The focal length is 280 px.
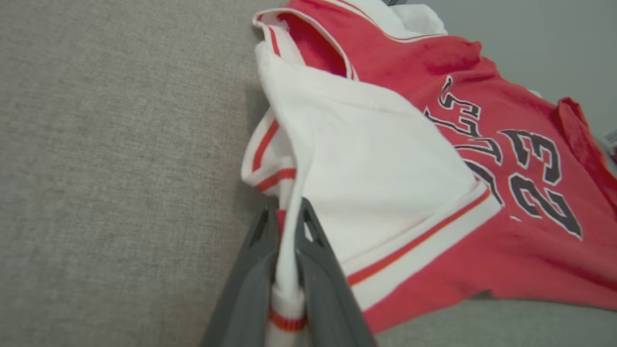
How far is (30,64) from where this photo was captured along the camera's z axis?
4.53 inches

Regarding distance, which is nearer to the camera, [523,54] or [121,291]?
[121,291]

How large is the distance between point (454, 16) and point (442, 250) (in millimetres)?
773

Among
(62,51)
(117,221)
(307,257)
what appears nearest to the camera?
(307,257)

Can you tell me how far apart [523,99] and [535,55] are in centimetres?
66.8

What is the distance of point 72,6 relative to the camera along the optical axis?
0.467ft

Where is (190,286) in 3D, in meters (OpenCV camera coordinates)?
(-0.044, 0.042, 0.099)

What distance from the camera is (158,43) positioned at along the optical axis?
0.152 m

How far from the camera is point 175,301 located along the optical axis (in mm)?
95

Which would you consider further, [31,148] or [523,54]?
[523,54]

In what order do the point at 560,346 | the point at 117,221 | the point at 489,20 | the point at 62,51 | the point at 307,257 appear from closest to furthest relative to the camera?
the point at 307,257 < the point at 117,221 < the point at 62,51 < the point at 560,346 < the point at 489,20

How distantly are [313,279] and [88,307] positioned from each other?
78 mm

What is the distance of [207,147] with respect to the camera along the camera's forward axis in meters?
0.130

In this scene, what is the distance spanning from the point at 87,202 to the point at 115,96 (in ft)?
0.176

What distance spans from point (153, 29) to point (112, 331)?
0.513ft

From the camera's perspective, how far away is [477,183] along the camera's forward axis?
16.3cm

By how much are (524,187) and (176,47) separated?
268 millimetres

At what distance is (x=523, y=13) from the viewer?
27.38 inches

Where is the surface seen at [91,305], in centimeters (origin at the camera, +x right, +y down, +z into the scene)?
(-7.2, 4.4, 8.4)

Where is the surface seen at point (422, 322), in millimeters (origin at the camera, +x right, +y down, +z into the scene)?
(57, 74, 135)

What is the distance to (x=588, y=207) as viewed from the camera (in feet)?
0.841

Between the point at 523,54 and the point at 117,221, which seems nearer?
the point at 117,221

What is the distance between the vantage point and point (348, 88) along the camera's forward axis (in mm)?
161
